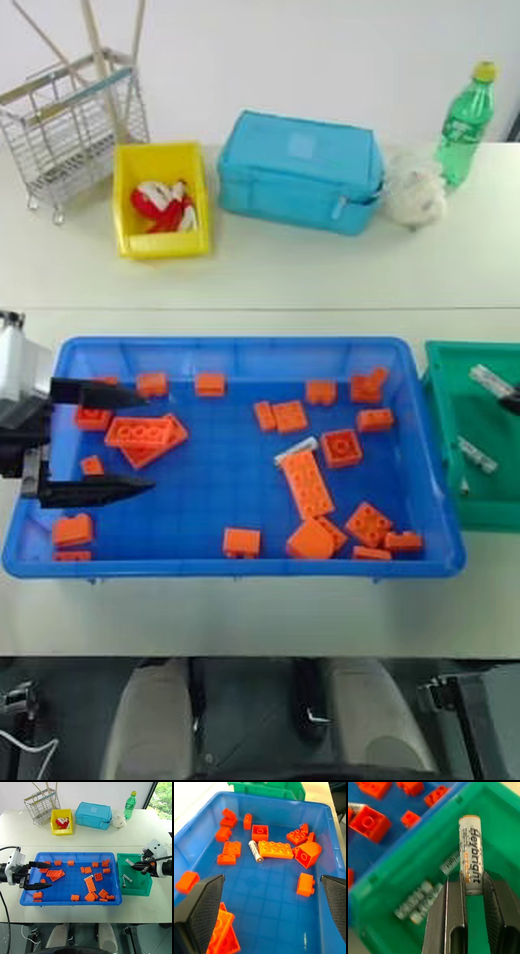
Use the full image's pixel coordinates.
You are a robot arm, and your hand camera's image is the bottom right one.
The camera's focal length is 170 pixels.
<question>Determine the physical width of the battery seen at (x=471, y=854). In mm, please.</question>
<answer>14</answer>
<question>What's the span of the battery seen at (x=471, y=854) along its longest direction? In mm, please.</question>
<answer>51</answer>
